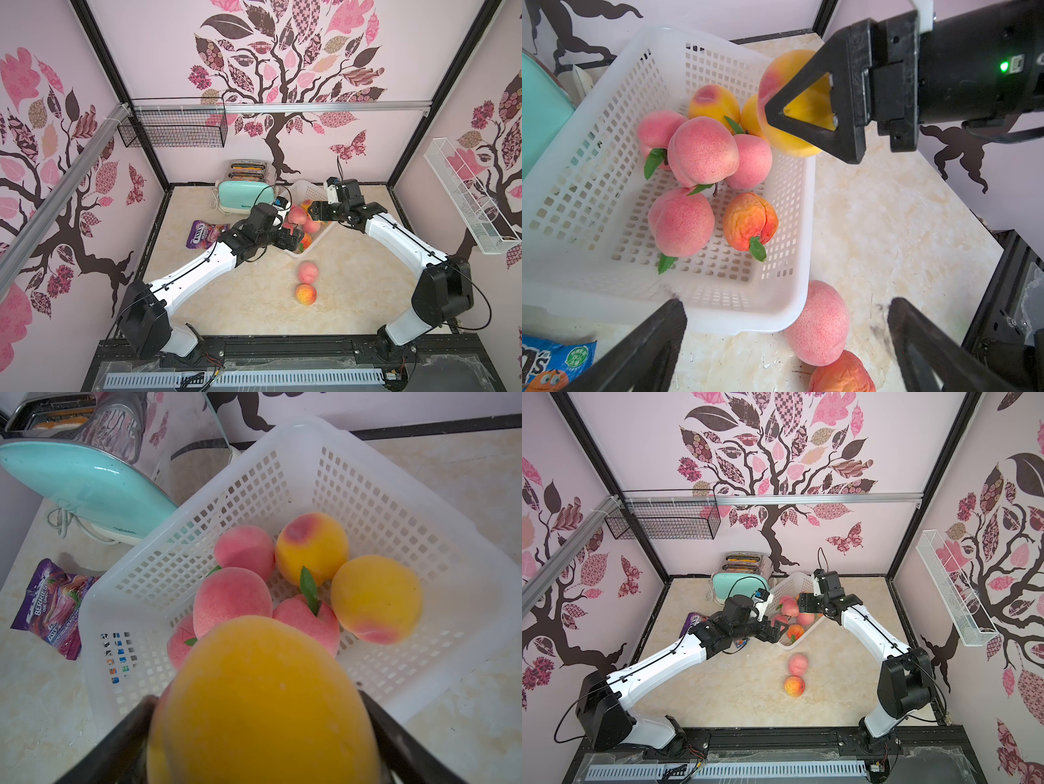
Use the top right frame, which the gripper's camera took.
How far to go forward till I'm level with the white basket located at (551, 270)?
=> 70 mm
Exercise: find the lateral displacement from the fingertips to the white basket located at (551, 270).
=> left: 191 mm
